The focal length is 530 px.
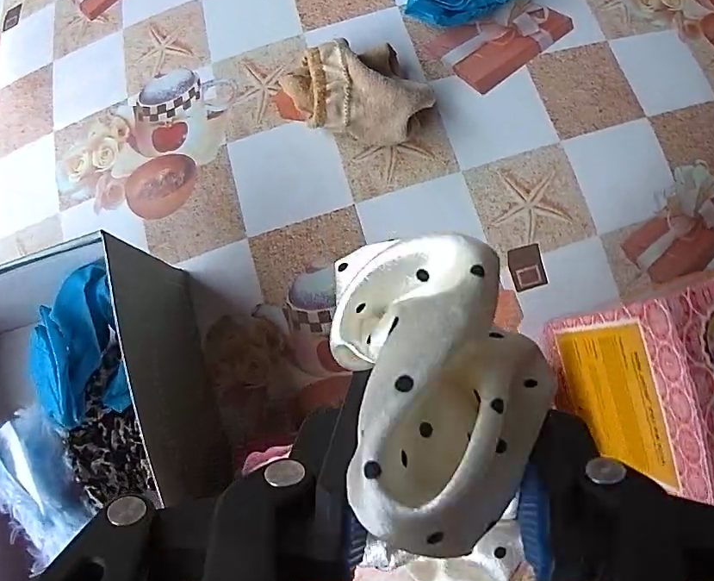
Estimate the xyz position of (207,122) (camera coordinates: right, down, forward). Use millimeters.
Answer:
(-98, -104, 318)

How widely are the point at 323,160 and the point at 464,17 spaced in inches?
4.98

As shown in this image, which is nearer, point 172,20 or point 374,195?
point 374,195

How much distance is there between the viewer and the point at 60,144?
328mm

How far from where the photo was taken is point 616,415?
0.197m

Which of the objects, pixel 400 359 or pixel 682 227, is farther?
pixel 682 227

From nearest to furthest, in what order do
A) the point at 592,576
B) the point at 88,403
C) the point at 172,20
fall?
the point at 592,576 → the point at 88,403 → the point at 172,20

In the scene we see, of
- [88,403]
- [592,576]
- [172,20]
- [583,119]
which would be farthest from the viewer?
[172,20]

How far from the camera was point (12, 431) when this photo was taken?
0.244 meters

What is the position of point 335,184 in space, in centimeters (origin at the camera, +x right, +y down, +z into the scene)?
(-1.3, -6.1, 30.6)

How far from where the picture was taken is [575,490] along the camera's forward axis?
0.251ft

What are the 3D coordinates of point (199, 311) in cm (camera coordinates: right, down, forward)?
(-9.4, 1.4, 30.4)

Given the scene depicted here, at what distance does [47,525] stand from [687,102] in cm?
47.8

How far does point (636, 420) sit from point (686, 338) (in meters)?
0.057

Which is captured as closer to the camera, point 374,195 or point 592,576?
point 592,576

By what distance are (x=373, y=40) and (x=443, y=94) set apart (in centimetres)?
6.1

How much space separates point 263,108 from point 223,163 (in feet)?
0.140

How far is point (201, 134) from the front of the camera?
0.317 meters

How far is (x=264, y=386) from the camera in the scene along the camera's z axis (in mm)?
296

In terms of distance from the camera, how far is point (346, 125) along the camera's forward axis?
277 mm

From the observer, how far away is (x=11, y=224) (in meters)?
0.324

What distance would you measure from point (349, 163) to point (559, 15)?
0.179 m

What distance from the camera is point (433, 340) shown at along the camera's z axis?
3.00 inches
